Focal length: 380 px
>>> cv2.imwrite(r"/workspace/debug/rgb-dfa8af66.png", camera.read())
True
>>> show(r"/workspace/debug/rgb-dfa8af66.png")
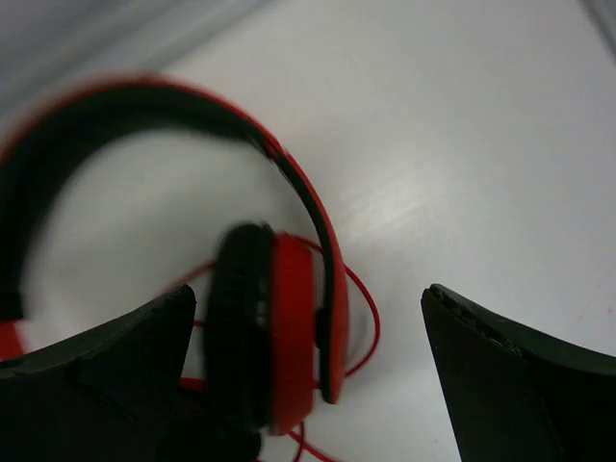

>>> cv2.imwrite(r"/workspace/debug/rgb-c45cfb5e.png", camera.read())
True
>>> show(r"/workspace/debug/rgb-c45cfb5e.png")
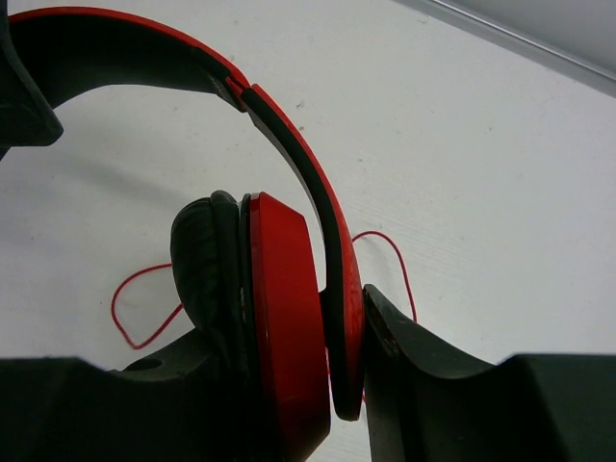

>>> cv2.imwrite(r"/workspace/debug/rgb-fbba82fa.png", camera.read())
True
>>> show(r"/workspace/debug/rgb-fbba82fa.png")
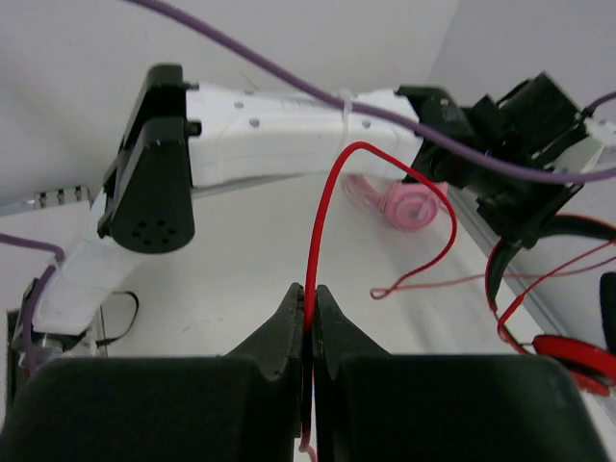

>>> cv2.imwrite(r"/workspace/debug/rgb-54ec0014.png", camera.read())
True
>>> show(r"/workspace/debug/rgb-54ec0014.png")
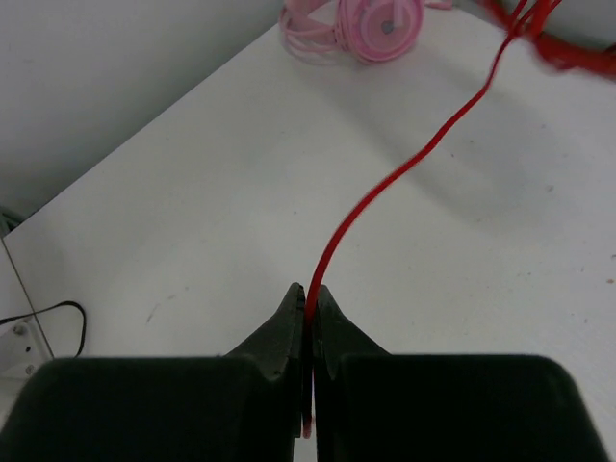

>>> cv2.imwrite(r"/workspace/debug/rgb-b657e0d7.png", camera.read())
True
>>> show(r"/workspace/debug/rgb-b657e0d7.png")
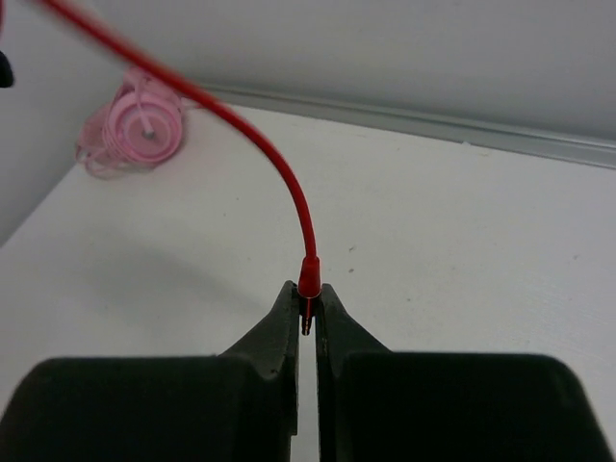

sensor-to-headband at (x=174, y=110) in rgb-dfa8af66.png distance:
223 millimetres
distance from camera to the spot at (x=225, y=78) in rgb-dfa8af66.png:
225 millimetres
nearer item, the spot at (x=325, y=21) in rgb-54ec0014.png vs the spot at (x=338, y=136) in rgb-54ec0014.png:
the spot at (x=338, y=136) in rgb-54ec0014.png
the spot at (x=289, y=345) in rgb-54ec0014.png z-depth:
85 millimetres
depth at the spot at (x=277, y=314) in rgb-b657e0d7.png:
109 millimetres
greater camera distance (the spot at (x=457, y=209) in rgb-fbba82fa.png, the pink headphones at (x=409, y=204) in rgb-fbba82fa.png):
the spot at (x=457, y=209) in rgb-fbba82fa.png
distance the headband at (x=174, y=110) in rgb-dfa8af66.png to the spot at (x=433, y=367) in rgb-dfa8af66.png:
216 millimetres
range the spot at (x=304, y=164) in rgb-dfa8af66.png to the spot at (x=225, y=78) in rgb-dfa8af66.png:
71 millimetres
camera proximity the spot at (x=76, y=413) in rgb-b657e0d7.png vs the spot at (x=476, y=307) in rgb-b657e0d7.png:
the spot at (x=76, y=413) in rgb-b657e0d7.png
